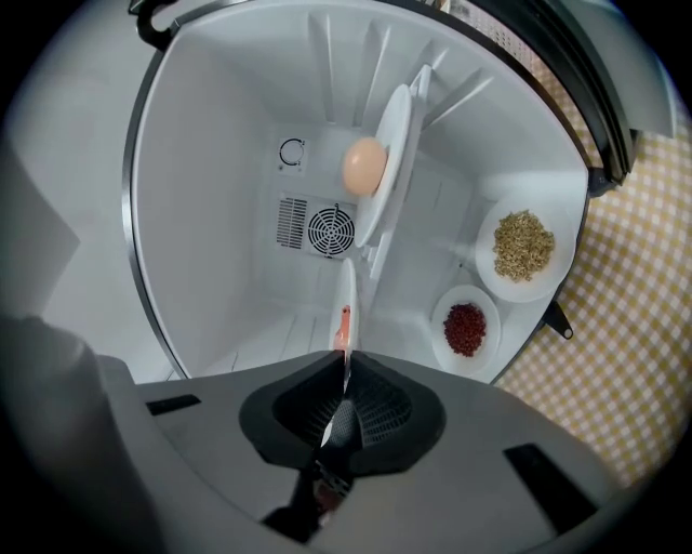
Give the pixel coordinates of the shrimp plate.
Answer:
[346, 297]

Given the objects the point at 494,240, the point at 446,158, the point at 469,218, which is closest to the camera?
the point at 494,240

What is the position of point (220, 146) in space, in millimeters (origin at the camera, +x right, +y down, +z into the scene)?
(-139, -140, 124)

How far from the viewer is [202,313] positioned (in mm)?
162

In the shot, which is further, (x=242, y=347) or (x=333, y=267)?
(x=333, y=267)

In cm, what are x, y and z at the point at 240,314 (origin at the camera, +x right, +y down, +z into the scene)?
(-18.2, 6.8, 24.6)

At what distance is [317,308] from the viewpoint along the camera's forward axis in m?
0.34

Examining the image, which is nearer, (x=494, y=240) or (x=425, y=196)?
(x=494, y=240)

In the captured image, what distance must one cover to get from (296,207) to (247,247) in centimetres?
10.9

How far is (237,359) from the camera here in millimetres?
198

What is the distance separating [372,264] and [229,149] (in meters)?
0.21

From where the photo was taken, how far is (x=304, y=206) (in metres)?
0.26

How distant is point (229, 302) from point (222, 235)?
0.10 metres

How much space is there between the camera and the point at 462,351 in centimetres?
22.4

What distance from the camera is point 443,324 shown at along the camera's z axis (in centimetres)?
28.1

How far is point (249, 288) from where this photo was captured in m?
0.27

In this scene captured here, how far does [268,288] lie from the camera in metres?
0.32

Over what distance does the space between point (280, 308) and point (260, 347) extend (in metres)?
0.10
